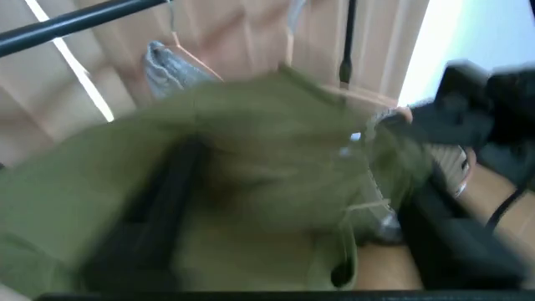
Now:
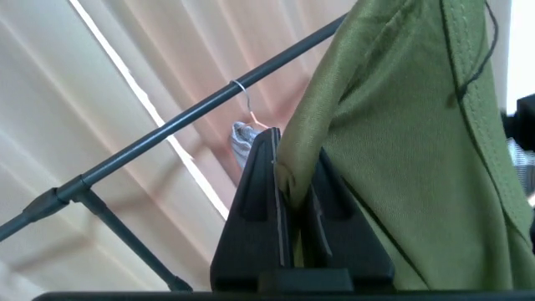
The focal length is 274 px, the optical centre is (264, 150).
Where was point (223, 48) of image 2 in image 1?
out of view
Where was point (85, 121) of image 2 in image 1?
out of view
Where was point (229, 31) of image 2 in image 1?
out of view
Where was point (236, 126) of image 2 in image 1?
[153, 46]
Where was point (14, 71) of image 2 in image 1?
out of view
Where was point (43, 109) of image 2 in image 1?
out of view
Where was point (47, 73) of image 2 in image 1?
out of view
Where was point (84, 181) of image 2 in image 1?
out of view
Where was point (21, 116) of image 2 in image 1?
out of view
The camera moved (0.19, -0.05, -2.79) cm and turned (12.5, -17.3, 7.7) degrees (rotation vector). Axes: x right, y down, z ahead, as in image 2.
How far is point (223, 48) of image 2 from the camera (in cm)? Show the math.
In image 1: out of view, so can't triangulate
Depth ≈ 57.0 cm
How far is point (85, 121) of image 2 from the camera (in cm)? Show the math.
In image 1: out of view, so can't triangulate
Depth ≈ 49.2 cm
